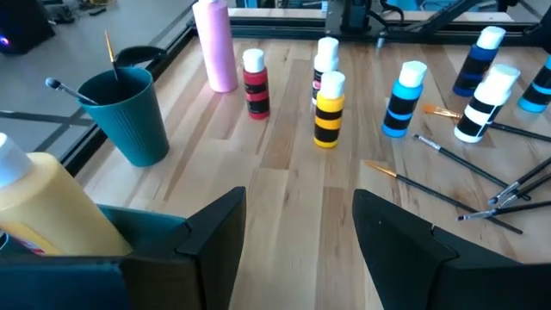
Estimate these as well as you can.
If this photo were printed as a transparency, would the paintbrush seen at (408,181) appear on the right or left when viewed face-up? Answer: right
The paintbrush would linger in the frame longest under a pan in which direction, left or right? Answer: right
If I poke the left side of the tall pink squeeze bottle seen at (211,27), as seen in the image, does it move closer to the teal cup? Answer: no
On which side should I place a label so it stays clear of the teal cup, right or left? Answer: right
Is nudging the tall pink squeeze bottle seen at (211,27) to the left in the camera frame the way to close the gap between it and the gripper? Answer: no
